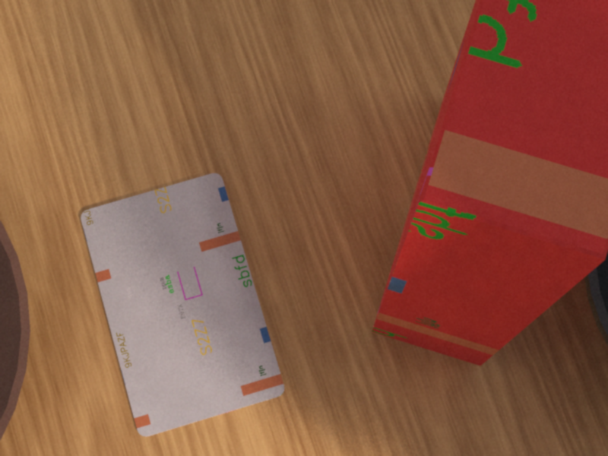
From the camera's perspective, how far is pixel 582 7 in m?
0.262

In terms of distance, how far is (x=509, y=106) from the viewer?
0.843 feet

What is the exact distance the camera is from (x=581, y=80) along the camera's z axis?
25.8 cm

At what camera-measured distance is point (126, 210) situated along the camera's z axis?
17.35 inches

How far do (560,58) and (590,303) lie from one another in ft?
0.500

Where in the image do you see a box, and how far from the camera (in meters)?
(507,181), 0.253 meters

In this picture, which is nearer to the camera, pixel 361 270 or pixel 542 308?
pixel 542 308

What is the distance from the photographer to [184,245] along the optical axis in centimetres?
43.8

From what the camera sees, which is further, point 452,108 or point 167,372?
point 167,372

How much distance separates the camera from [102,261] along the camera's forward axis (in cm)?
43.6

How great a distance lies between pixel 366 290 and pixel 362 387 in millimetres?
35

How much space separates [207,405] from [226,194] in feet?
0.254

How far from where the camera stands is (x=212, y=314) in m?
0.432

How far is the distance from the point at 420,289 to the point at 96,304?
146mm

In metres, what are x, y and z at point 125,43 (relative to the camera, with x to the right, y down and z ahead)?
(-0.068, -0.070, 0.457)

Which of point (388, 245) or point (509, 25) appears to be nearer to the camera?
point (509, 25)

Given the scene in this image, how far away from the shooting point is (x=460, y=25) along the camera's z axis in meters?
0.458

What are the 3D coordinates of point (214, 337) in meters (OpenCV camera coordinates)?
(-0.032, 0.039, 0.430)
